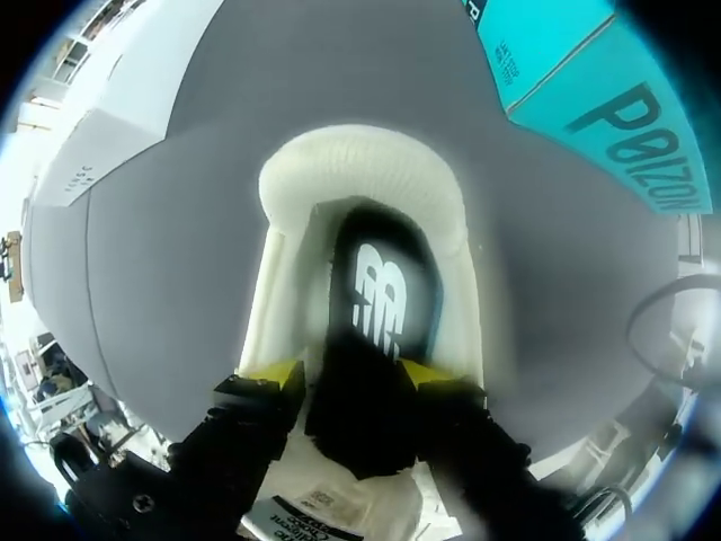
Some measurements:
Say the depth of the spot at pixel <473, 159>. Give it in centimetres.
~14.3 cm.
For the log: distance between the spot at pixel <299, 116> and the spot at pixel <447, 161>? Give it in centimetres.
~11.4 cm.
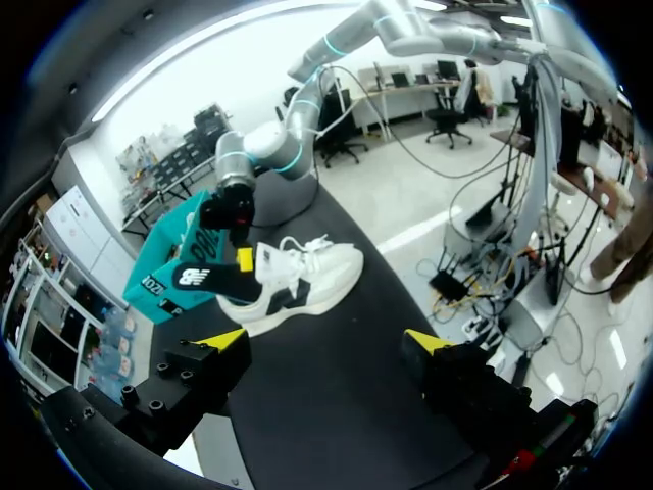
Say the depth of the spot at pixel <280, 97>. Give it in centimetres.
~249.2 cm.
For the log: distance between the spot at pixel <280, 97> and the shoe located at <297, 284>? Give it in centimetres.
~316.9 cm.
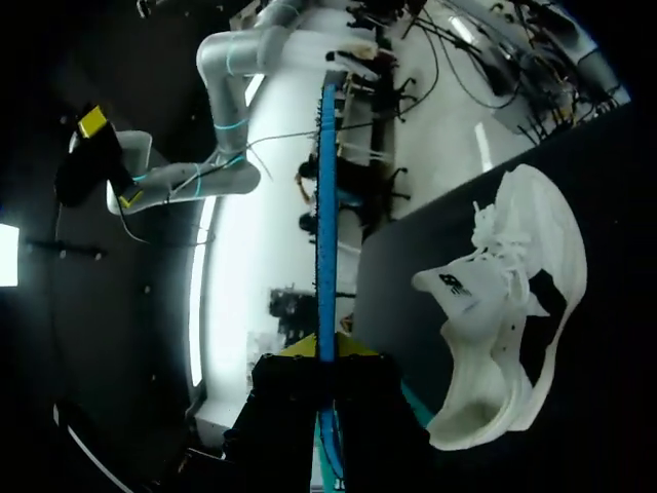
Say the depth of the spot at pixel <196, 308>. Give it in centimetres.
~261.7 cm.
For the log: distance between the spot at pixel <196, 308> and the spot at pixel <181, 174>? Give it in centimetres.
~287.9 cm.
